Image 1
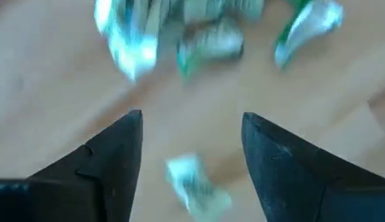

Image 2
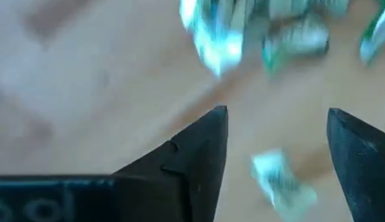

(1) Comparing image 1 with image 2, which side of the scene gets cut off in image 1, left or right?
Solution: Left
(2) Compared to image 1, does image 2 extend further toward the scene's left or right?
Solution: Left
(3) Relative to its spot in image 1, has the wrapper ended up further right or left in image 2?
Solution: Right
